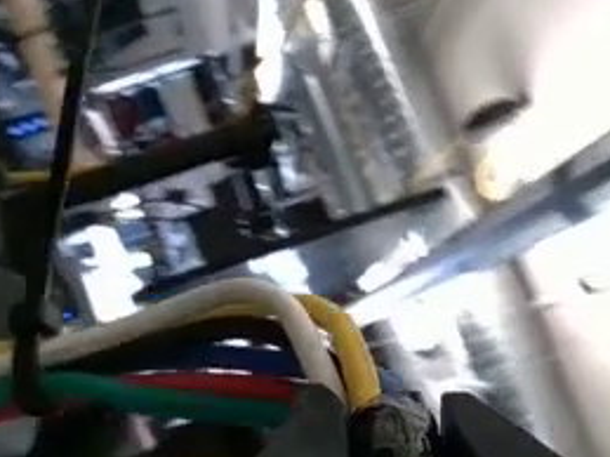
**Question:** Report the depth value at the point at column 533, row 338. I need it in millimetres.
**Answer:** 4122 mm

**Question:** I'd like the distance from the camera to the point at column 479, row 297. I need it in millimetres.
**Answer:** 4226 mm

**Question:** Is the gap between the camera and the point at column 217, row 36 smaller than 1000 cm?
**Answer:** Yes

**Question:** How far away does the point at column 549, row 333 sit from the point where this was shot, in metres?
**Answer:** 4.145 m

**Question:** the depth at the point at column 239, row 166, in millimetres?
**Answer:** 1151 mm

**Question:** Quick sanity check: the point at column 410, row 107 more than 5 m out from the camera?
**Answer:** No

